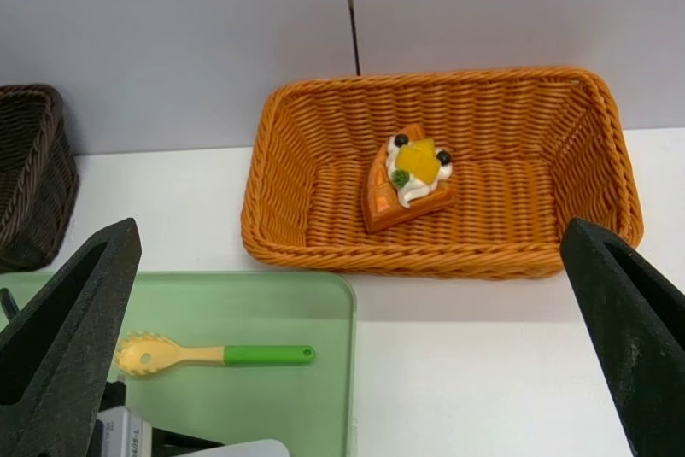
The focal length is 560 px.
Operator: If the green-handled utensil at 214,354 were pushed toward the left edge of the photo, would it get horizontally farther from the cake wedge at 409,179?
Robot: yes
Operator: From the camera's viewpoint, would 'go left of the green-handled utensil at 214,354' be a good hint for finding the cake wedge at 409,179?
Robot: no
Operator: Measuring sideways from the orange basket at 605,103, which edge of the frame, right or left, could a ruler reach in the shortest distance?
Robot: right
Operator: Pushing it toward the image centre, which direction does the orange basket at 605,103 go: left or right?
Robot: left
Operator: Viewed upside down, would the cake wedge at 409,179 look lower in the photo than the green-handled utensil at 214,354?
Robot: yes
